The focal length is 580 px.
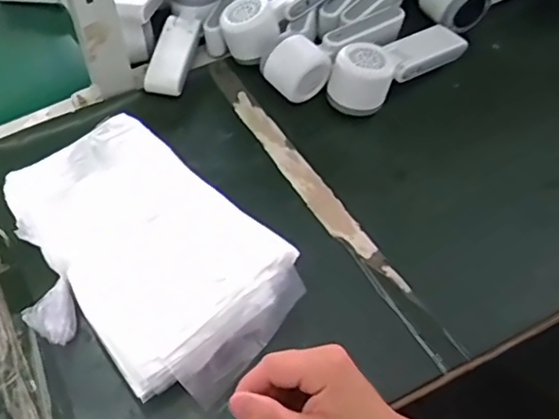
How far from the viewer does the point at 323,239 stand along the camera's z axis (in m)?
0.551

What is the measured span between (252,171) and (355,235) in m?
0.121

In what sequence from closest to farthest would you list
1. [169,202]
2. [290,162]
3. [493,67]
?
[169,202] < [290,162] < [493,67]

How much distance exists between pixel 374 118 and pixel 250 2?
187 millimetres

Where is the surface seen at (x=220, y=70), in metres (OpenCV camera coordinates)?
(-0.072, -0.160, 0.668)

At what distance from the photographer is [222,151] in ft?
1.976

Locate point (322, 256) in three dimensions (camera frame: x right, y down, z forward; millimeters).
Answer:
(35, 43, 549)

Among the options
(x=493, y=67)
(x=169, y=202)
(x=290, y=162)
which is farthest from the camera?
(x=493, y=67)

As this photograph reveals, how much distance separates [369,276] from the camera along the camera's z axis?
0.530 metres

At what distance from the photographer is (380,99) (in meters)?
0.622

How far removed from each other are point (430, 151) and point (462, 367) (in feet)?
0.961

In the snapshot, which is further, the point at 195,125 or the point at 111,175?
the point at 195,125

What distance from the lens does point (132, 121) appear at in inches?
21.30

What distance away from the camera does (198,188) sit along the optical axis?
51.2cm

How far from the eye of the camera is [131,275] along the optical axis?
0.459m

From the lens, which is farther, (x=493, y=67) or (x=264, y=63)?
(x=493, y=67)

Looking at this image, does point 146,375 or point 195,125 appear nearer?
point 146,375

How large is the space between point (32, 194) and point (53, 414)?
0.185 metres

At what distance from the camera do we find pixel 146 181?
510 millimetres

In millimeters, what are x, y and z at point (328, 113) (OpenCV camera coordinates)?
(46, -101, 632)

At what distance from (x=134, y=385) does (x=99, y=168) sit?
199 mm

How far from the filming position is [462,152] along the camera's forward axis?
2.357ft
